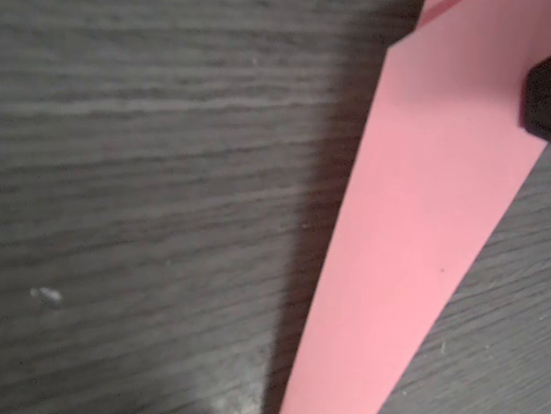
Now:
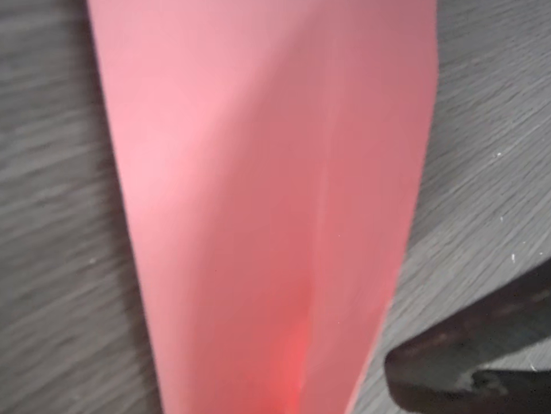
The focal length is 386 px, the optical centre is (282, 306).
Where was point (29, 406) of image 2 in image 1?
[217, 41]
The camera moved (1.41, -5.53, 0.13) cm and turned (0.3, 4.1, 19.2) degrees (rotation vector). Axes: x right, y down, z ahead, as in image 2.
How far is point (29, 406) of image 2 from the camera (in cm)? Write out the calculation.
Same point in image 1: (217, 41)
Lens distortion: small, but non-square pixels can throw off triangulation
Estimated depth ≈ 7.0 cm
